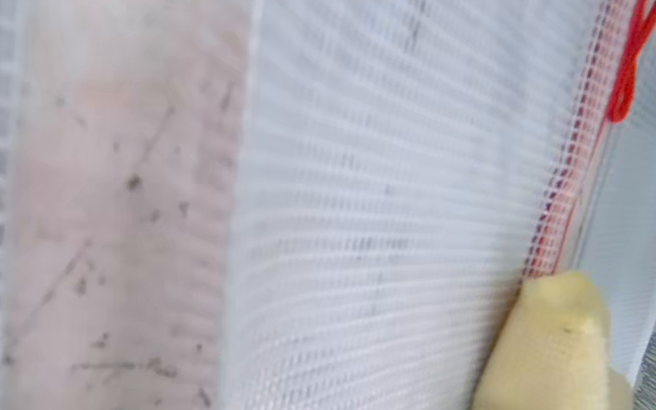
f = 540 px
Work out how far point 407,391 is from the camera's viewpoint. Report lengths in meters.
The depth is 0.14 meters.

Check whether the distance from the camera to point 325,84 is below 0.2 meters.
yes

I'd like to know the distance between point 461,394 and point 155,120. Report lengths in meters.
That's roughly 0.14 meters.

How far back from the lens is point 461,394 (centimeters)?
Looks like 17 centimeters.

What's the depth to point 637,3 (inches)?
Its depth is about 8 inches.

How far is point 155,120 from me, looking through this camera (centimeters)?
6 centimeters, roughly.

